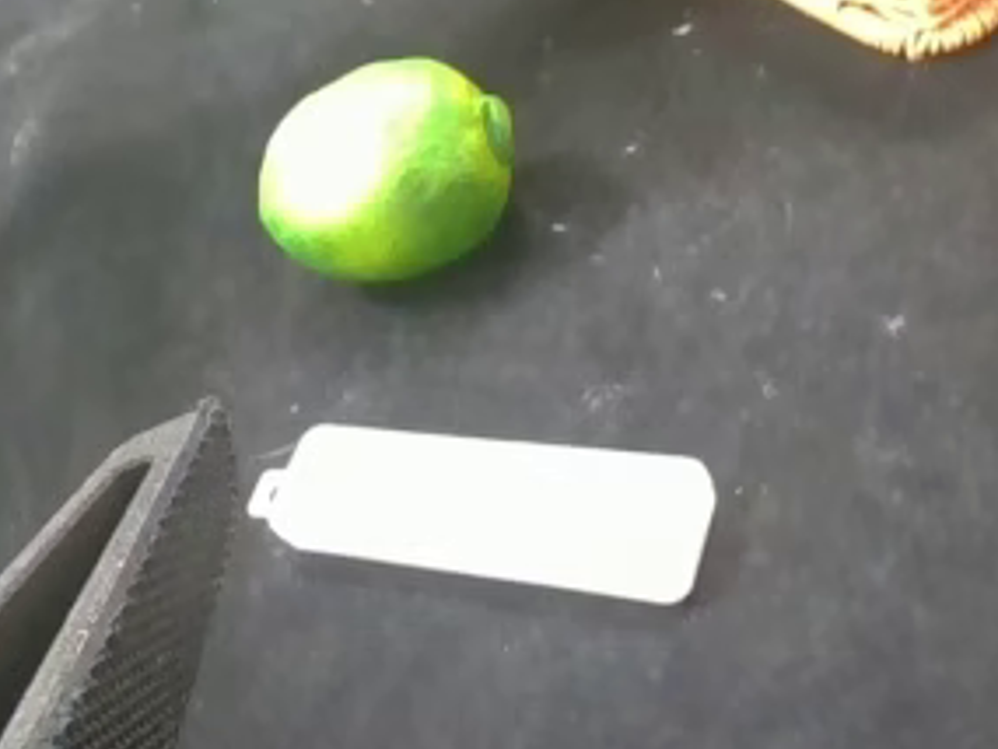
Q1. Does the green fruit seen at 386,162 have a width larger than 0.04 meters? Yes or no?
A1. yes

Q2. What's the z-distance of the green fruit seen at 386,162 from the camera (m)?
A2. 0.330 meters

